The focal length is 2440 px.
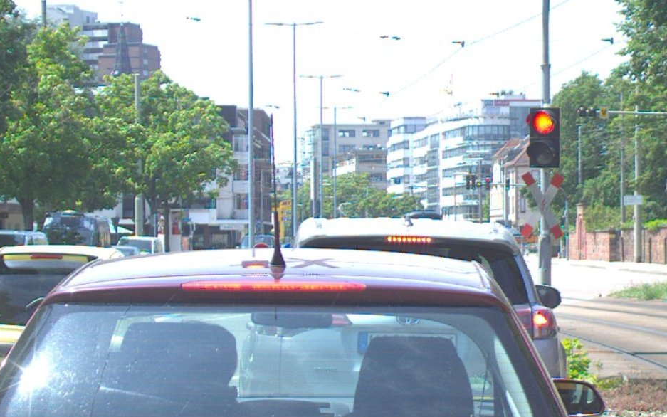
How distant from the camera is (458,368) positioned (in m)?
6.49

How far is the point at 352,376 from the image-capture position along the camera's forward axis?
5235 millimetres

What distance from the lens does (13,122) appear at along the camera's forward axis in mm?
71663

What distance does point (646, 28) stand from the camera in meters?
77.7

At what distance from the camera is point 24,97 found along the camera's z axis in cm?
7384

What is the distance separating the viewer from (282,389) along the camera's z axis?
5.11m
